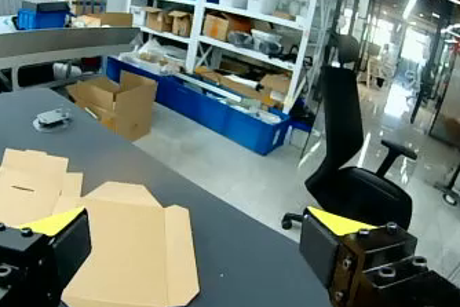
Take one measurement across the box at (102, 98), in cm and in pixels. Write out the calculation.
Real size ≈ 66.7 cm
Edges: (67, 88), (151, 112)
Size in pixels = √((151 − 67)² + (112 − 88)²) = 87 px
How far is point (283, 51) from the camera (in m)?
2.585
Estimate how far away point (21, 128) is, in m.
0.597
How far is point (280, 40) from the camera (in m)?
2.632
